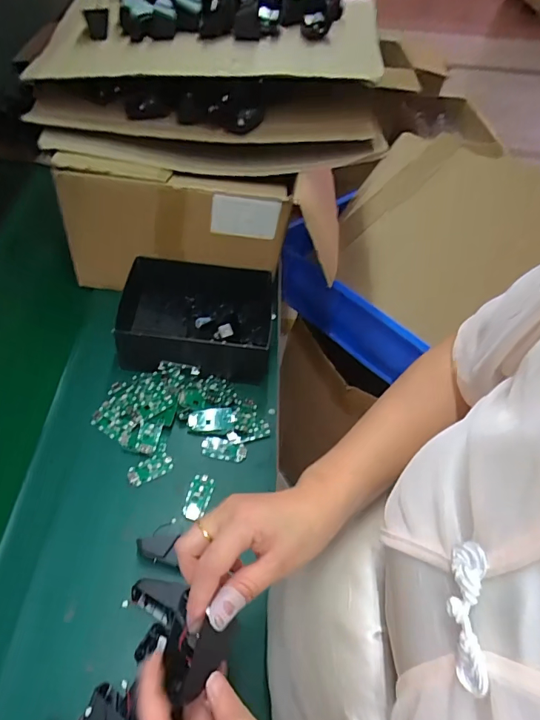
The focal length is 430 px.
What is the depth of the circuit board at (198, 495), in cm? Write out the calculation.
Edges: (206, 474), (190, 521)
True size ~ 6.8 cm
Size in the image = sqrt((206 - 190)**2 + (521 - 474)**2) = 50 px
Depth = focal length * true size / size in the image = 430 * 6.8 / 50 = 58.5 cm
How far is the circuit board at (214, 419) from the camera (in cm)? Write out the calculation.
Edges: (187, 421), (234, 421)
True size ~ 7.0 cm
Size in the image = 234 - 187 = 47 px
Depth = focal length * true size / size in the image = 430 * 7.0 / 47 = 64.0 cm
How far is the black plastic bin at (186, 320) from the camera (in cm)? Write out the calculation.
Edges: (117, 312), (271, 329)
True size ~ 25.7 cm
Size in the image = sqrt((271 - 117)**2 + (329 - 312)**2) = 155 px
Depth = focal length * true size / size in the image = 430 * 25.7 / 155 = 71.3 cm
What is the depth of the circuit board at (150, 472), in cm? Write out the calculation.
Edges: (127, 479), (172, 459)
True size ~ 6.9 cm
Size in the image = sqrt((172 - 127)**2 + (479 - 459)**2) = 49 px
Depth = focal length * true size / size in the image = 430 * 6.9 / 49 = 60.6 cm
